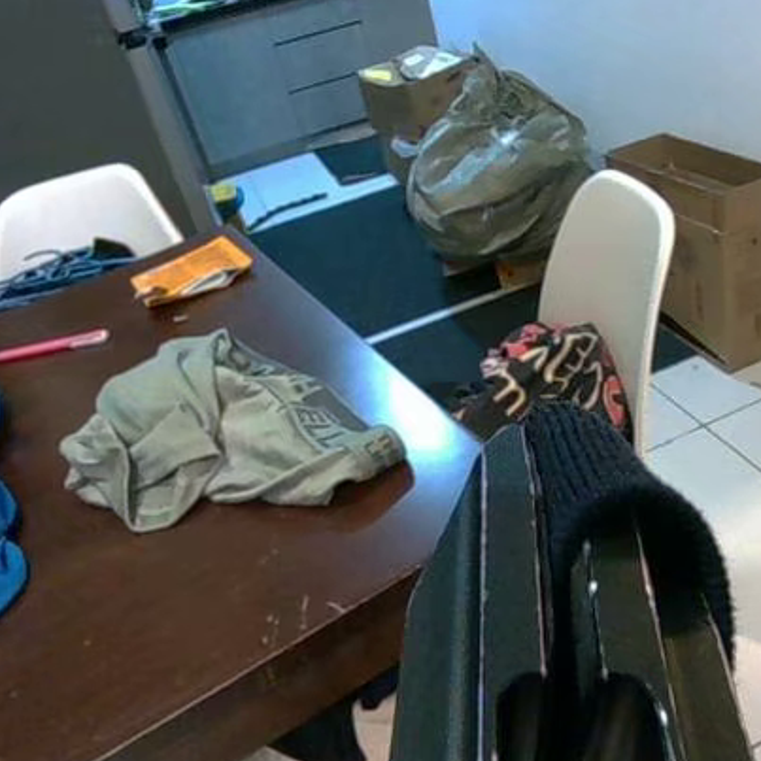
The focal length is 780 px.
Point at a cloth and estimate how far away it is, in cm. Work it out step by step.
Position in the image: (208, 418)
Opposite edges: (60, 449), (346, 406)
Size in pixels = sqrt((346 - 60)^2 + (449 - 406)^2) = 289 px
Physical size ≈ 20.5 cm
Depth = focal length * physical size / size in pixels = 780 * 20.5 / 289 = 55.3 cm
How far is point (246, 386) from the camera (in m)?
0.56
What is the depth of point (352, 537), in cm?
45.2
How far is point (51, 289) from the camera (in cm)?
115.9
